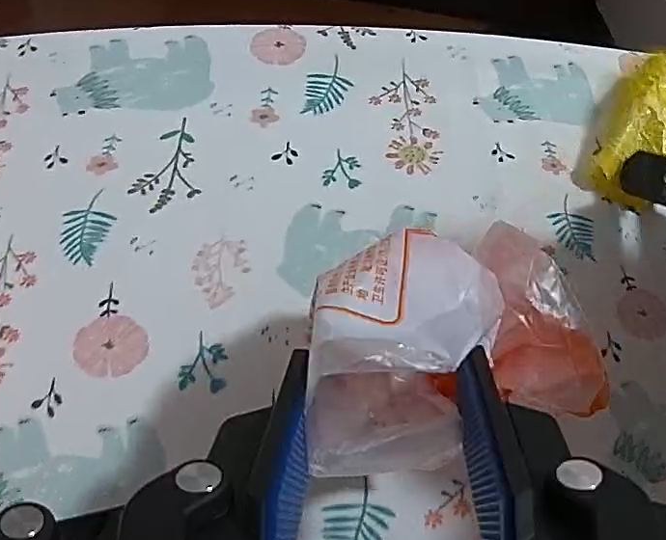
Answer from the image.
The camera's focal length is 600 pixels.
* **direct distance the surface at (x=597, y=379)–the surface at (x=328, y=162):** 5.1 inches
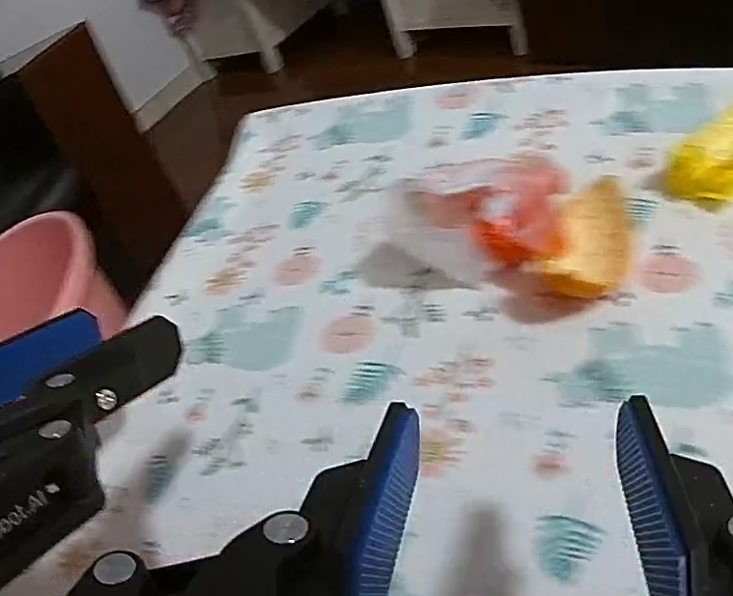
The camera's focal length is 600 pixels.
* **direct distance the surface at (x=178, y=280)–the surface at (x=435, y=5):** 53.2 inches
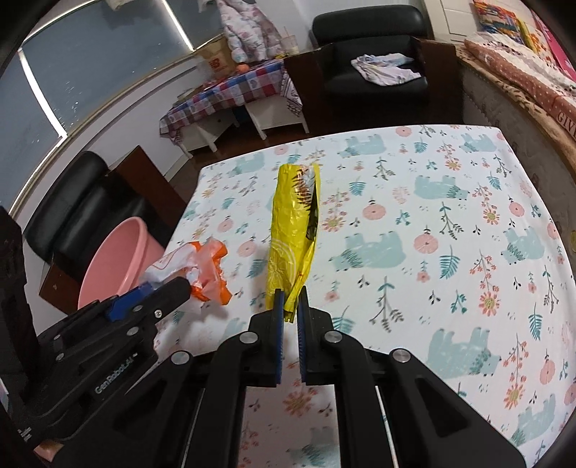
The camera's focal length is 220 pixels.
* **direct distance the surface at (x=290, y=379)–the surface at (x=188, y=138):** 81.9 inches
